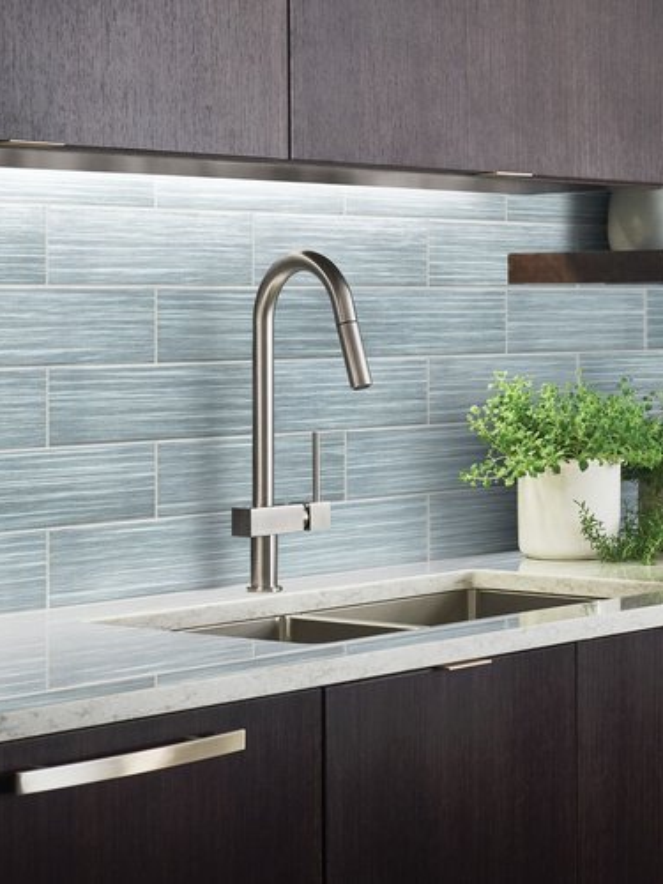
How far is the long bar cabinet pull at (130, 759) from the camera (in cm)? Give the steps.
Edge pixels: (15, 785), (246, 742)
True size ~ 26.3 cm
Size in the image = sqrt((246 - 15)**2 + (785 - 742)**2) = 235 px
Focal length ~ 1950 px
Distance = focal length * true size / size in the image = 1950 * 26.3 / 235 = 218.2 cm
